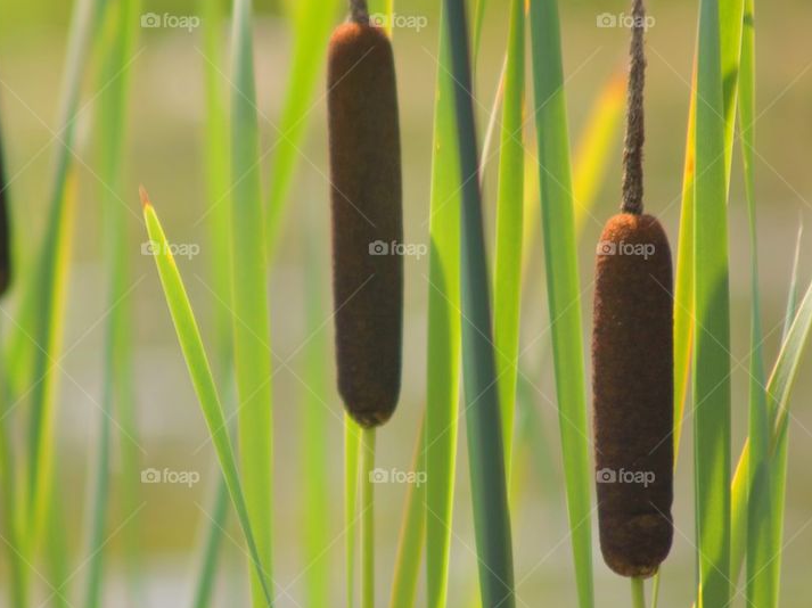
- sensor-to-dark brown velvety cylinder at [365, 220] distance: 0.690 meters.
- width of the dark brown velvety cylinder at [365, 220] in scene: 0.024 meters.
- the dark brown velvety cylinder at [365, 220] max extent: 0.148 meters.
